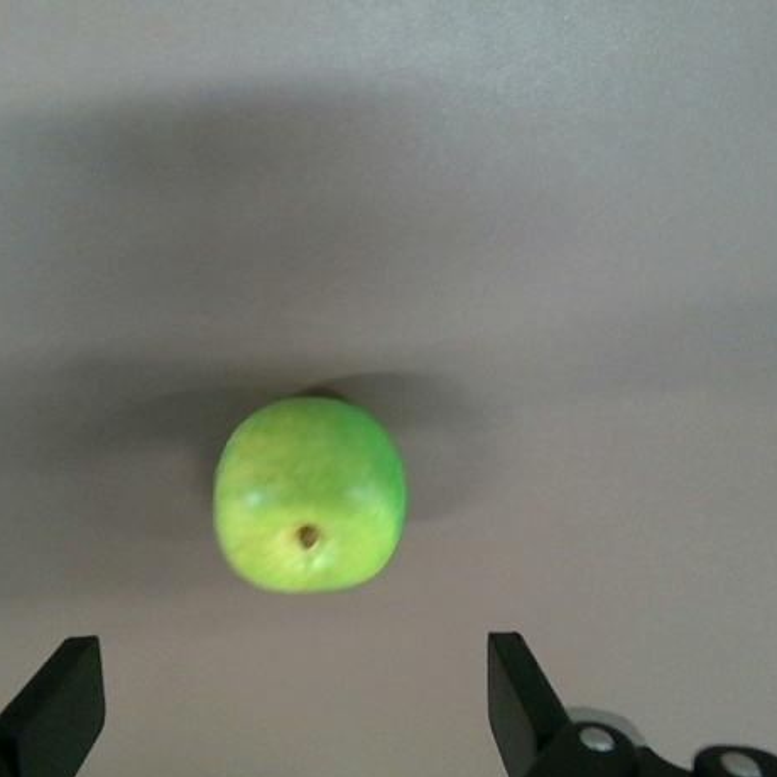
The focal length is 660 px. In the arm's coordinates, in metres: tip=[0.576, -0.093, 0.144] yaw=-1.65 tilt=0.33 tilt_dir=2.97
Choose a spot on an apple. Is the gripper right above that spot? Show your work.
Apple: pixel (309, 480)
Where the gripper would land: (313, 473)
Offset right in the picture ~ -0.001 m
Offset up in the picture ~ -0.002 m
Picture right, in the arm's axes = (cos(yaw), sin(yaw)) = (cos(-1.65), sin(-1.65)) = (-0.079, -0.997)
Picture up, in the arm's axes = (-sin(yaw), cos(yaw)) = (0.997, -0.079)
Move = offset right * picture right + offset up * picture up = -0.001 * (-0.079, -0.997) + (-0.002) * (0.997, -0.079) = (-0.002, 0.001) m
New position = tip + move = (0.576, -0.093) + (-0.002, 0.001) = (0.574, -0.092) m
Length of the move = sqrt((-0.002)**2 + 0.001**2) = 0.002 m
Lined up (within 0.02 m)? 0.002 < 0.02, so yes
